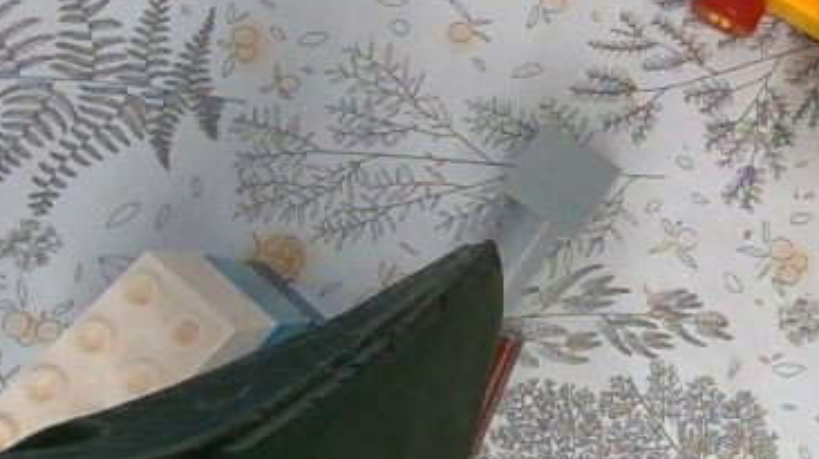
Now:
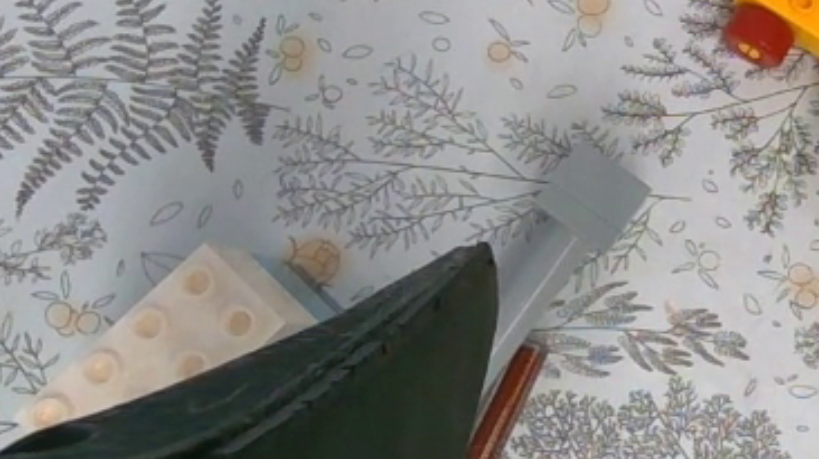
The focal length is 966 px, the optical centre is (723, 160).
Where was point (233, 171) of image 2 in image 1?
[190, 168]
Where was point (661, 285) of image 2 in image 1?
[638, 267]
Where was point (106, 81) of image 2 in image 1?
[52, 80]
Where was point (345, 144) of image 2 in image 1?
[305, 135]
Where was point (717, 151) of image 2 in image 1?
[690, 125]
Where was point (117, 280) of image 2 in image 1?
[75, 286]
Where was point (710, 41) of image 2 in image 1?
[679, 12]
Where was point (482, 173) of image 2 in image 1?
[448, 159]
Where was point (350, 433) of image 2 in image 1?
on the gripper
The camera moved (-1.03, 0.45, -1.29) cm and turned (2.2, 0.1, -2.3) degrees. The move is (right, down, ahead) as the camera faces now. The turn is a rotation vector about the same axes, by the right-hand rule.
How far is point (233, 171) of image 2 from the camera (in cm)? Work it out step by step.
Match in image 1: (190, 168)
Lens distortion: small
Without the rotation = (190, 168) rotated by (-2.2, -0.1, 2.3) degrees = (187, 184)
Parallax in x = 187 − 233 = -46 px
Pixels from centre = 187 − 723 = -536 px
Depth = (focal length × move right − pixels from centre × move ahead) ÷ parallax = (966 × (-1.03) − (-536) × (-1.29)) ÷ (-46) = (-994.98 − 691.44) ÷ (-46) = -1686.42 ÷ (-46) = 36.7 cm
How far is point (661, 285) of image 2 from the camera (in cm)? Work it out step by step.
Match in image 1: (638, 267)
Lens distortion: small
Without the rotation = (638, 267) rotated by (-2.2, -0.1, 2.3) degrees = (631, 301)
Parallax in x = 631 − 661 = -30 px
Pixels from centre = 631 − 723 = -92 px
Depth = (focal length × move right − pixels from centre × move ahead) ÷ parallax = (966 × (-1.03) − (-92) × (-1.29)) ÷ (-30) = (-994.98 − 118.68) ÷ (-30) = -1113.66 ÷ (-30) = 37.1 cm
